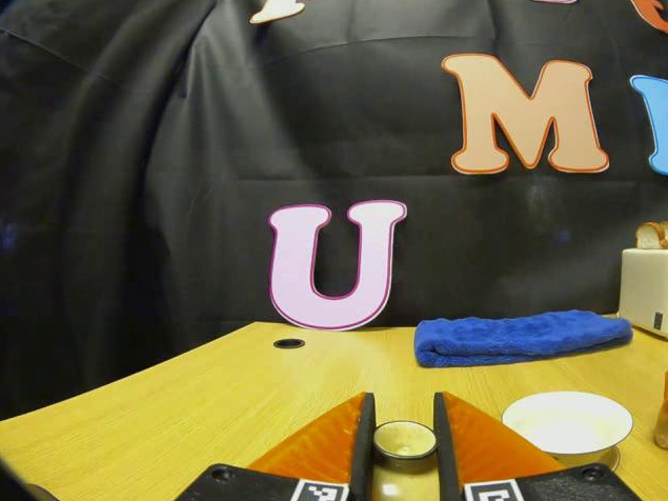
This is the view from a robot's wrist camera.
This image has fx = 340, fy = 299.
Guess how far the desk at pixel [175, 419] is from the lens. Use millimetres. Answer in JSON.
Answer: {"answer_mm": 269}
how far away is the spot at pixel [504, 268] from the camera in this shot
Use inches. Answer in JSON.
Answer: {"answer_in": 24.2}
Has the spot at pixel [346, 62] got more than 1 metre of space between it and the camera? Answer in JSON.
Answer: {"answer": false}
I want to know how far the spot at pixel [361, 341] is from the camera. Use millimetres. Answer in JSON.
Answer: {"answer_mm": 573}
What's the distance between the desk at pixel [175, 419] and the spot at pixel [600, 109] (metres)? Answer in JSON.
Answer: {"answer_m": 0.981}
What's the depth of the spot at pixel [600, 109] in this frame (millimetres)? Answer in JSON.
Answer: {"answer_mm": 531}
